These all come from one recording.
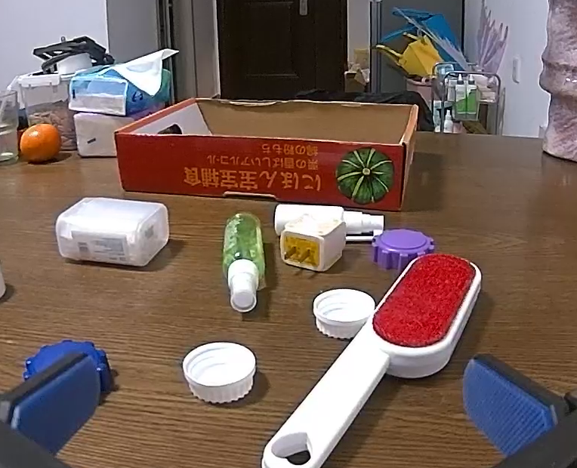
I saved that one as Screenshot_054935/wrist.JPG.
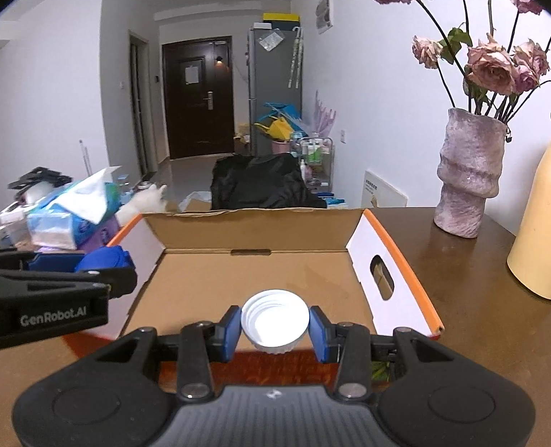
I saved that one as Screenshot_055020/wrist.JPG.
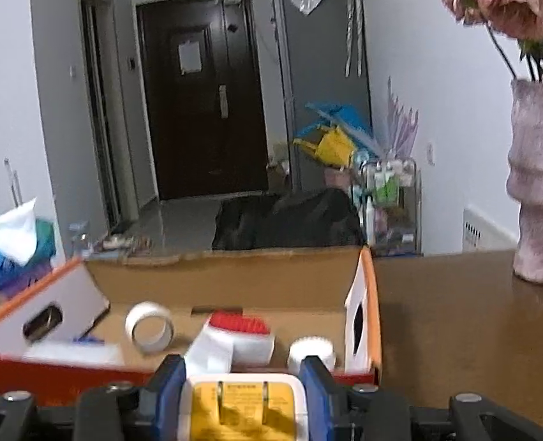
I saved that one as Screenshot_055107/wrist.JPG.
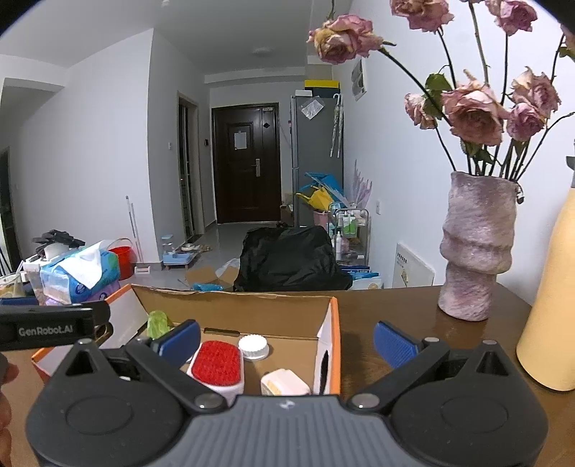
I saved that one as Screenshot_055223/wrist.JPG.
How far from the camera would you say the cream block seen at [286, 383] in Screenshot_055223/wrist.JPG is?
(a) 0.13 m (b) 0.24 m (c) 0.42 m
b
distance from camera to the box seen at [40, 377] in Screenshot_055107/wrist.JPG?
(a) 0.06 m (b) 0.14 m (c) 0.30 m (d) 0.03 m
c
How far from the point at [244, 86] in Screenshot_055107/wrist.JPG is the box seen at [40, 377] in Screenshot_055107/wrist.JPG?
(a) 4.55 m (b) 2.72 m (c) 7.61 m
a
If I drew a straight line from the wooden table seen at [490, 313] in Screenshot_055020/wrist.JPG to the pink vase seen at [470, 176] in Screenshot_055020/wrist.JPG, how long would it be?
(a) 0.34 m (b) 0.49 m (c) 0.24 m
c
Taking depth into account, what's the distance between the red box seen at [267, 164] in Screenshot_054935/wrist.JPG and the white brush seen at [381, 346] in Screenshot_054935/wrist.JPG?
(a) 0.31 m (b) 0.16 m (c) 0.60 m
a
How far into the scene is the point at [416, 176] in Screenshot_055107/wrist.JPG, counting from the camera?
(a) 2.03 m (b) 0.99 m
a
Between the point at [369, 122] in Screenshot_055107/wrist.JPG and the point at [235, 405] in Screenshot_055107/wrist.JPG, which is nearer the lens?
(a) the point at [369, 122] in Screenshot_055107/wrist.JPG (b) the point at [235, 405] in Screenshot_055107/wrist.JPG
b
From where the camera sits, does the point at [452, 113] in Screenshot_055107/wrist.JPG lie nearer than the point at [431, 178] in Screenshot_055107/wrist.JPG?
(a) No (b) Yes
b
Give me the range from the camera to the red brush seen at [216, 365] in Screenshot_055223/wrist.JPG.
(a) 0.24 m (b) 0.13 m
a
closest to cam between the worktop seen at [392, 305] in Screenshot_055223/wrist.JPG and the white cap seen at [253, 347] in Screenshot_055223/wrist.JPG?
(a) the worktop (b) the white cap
b
